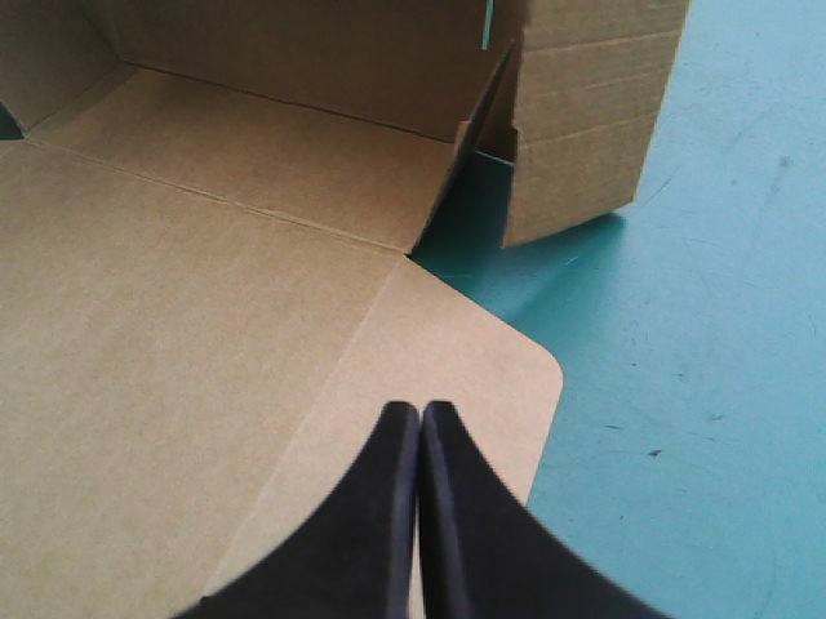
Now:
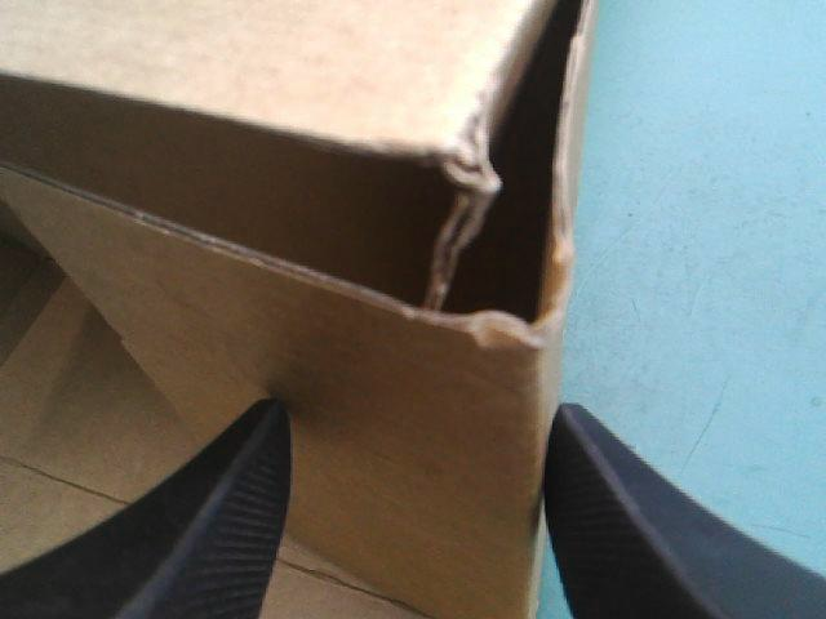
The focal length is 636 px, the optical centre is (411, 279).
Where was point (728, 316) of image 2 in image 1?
[682, 136]
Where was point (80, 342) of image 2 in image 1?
[203, 112]
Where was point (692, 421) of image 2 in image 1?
[649, 187]
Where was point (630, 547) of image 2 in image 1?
on the gripper
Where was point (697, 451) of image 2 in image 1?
[650, 202]
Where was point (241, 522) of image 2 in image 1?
on the gripper
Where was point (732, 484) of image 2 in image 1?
[670, 219]
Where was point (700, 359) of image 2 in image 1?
[659, 157]
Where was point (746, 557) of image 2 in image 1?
on the gripper
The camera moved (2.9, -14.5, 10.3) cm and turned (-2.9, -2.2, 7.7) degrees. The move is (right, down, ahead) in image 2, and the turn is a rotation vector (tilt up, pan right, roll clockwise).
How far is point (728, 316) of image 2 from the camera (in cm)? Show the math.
In image 1: (682, 136)
Lens distortion: small
Without the rotation = (682, 136) rotated by (2.9, 2.2, -7.7) degrees = (691, 61)
Disparity in y = 61 - 316 = -255 px
Pixels from centre = 61 - 279 = -218 px
Depth = (focal length * move down - pixels from centre * move ahead) / disparity = (636 * (-14.5) - (-218) * 10.3) / (-255) = (-9222 - (-2245.4)) / (-255) = -6976.6 / (-255) = 27.4 cm
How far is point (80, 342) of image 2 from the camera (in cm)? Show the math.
In image 1: (203, 112)
Lens distortion: small
Without the rotation = (203, 112) rotated by (2.9, 2.2, -7.7) degrees = (204, 107)
Disparity in y = 107 - 342 = -235 px
Pixels from centre = 107 - 279 = -172 px
Depth = (focal length * move down - pixels from centre * move ahead) / disparity = (636 * (-14.5) - (-172) * 10.3) / (-235) = (-9222 - (-1771.6)) / (-235) = -7450.4 / (-235) = 31.7 cm
